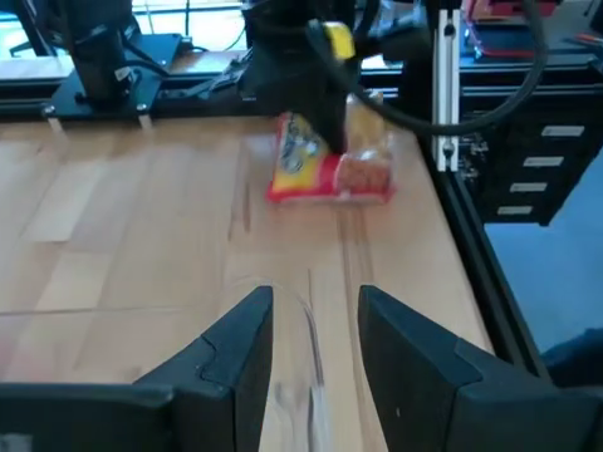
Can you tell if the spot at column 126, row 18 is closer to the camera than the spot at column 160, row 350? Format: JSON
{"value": false}
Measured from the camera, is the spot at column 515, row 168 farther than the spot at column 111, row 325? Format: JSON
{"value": true}
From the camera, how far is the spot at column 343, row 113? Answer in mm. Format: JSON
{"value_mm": 352}
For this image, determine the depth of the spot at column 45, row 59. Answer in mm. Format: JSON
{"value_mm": 542}
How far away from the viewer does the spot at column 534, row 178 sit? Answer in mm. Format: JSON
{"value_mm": 539}
